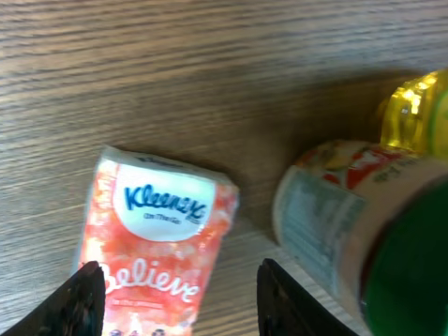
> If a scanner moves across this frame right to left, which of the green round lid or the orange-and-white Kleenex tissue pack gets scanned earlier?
the green round lid
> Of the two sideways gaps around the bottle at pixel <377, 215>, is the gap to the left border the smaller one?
no
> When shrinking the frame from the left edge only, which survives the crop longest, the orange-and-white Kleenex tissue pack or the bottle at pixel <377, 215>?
the bottle
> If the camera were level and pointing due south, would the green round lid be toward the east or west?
west
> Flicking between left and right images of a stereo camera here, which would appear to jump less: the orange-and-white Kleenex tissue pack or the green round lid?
the orange-and-white Kleenex tissue pack
